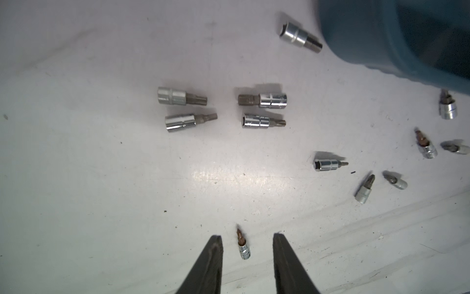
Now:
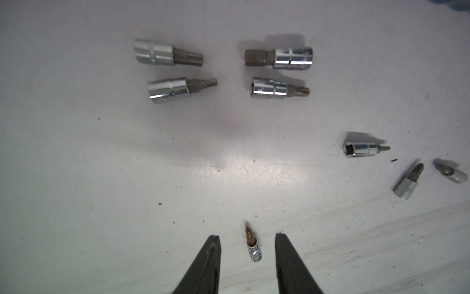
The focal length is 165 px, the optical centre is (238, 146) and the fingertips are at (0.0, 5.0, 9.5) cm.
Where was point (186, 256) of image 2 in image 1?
[184, 257]
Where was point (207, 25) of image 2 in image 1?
[211, 78]
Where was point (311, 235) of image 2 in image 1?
[291, 235]
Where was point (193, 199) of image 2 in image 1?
[193, 206]
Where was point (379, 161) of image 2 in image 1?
[342, 173]
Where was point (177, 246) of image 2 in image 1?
[177, 248]
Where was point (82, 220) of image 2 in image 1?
[96, 227]
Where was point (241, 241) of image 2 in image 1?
[233, 242]
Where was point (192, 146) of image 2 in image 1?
[195, 164]
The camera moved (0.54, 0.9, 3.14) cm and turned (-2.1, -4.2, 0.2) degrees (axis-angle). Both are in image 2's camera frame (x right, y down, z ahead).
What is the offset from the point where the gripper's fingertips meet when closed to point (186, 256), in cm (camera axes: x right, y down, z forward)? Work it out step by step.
Same point in image 1: (184, 257)
Lens distortion: small
With the camera's turn undone = (184, 257) rotated by (2.1, 4.2, -0.2) degrees = (199, 246)
Shift in x = 199 − 186 = 13 px
Pixels from centre = 199 − 238 = -39 px
Depth = (focal length × move right − pixels from centre × move ahead) ÷ shift = (165 × 0.54 − (-39) × 3.14) ÷ 13 = (89.1 − (-122.46)) ÷ 13 = 211.56 ÷ 13 = 16.3 cm
Right of the camera ≈ -5.2 cm
Down from the camera ≈ 10.2 cm
Offset = (right, down, depth) − fingertips = (-5.2, 10.2, 16.3) − (0.0, 5.0, 9.5) = (-5.2, 5.2, 6.8) cm
Between the fingers? no
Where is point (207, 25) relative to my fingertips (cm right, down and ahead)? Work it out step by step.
Same point in image 1: (211, 78)
Lens distortion: small
With the camera's turn undone = (211, 78) rotated by (2.1, 4.2, -0.2) degrees = (223, 72)
Shift in y = 72 − 25 = 47 px
Pixels from centre = 72 − 146 = -74 px
Depth = (focal length × move down − pixels from centre × move ahead) ÷ shift = (165 × 0.9 − (-74) × 3.14) ÷ 47 = (148.5 − (-232.36)) ÷ 47 = 380.86 ÷ 47 = 8.1 cm
Right of the camera ≈ -1.5 cm
Down from the camera ≈ -5.6 cm
Offset = (right, down, depth) − fingertips = (-1.5, -5.6, 8.1) − (0.0, 5.0, 9.5) = (-1.5, -10.6, -1.4) cm
Between the fingers? no
